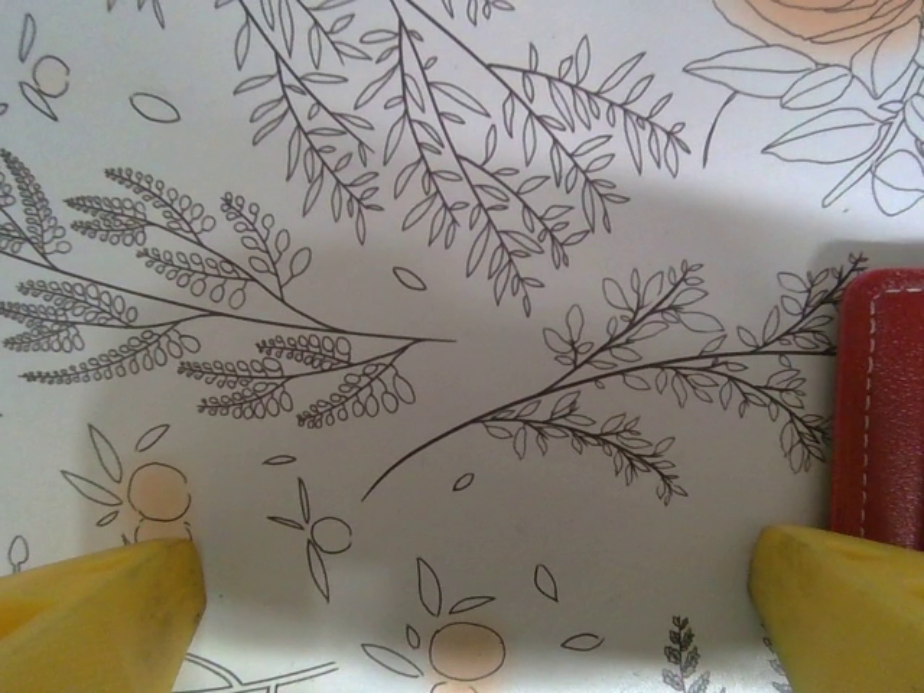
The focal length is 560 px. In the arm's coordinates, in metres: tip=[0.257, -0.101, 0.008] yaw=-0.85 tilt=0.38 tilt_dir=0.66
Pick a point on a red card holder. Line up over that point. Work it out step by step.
Red card holder: pixel (877, 475)
Spot straight below the gripper: (477, 553)
Offset right in the picture ≈ 0.061 m
Offset up in the picture ≈ 0.014 m
Picture right, in the arm's axes = (cos(yaw), sin(yaw)) = (cos(-0.85), sin(-0.85)) = (0.660, -0.751)
Picture up, in the arm's axes = (-sin(yaw), cos(yaw)) = (0.751, 0.660)
Move = offset right · picture right + offset up · picture up = 0.061 · (0.660, -0.751) + 0.014 · (0.751, 0.660) = (0.051, -0.037) m
Goal = tip + move = (0.257, -0.101) + (0.051, -0.037) = (0.308, -0.138) m
Distance to move = √(0.051² + (-0.037)²) = 0.063 m
Lined up to begin with (within 0.02 m)? 0.063 ≥ 0.02, so no
